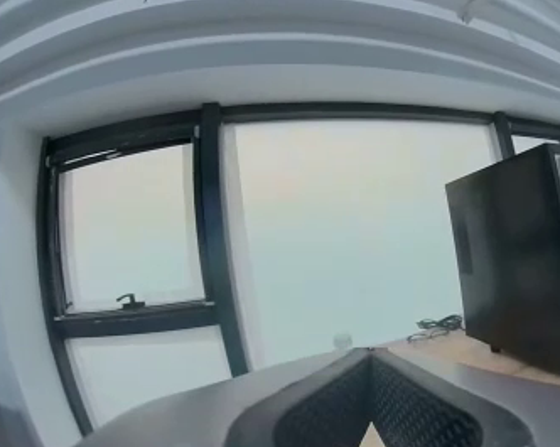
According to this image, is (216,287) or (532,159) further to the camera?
(216,287)

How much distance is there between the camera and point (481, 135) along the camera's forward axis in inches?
46.68

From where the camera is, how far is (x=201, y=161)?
110.3 centimetres

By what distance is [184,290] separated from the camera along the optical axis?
1114 millimetres

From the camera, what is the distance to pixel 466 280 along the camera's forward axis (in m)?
0.557

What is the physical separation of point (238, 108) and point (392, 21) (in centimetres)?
79.5

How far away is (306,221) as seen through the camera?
1151 mm

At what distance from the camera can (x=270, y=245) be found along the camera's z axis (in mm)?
1148

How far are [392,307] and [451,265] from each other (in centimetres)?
39.5

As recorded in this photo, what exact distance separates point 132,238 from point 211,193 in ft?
1.386

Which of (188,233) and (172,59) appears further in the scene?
(188,233)

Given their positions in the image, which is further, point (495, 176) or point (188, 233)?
point (188, 233)

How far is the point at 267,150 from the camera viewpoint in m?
1.196

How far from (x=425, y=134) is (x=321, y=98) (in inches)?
23.88

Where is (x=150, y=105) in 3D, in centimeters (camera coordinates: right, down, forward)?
(-58.5, -50.2, 108.2)

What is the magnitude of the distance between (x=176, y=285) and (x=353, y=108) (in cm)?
115.3

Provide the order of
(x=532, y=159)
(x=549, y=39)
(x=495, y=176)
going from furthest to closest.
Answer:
1. (x=549, y=39)
2. (x=495, y=176)
3. (x=532, y=159)

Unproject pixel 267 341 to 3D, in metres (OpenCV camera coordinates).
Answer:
(-0.075, 0.522, 1.107)

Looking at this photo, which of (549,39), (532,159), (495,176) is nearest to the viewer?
(532,159)

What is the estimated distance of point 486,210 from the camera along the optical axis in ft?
1.505

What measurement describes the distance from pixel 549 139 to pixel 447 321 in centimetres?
177.0

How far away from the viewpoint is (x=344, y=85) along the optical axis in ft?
3.363

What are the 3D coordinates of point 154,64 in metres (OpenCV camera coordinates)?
(-0.509, -0.585, 0.901)
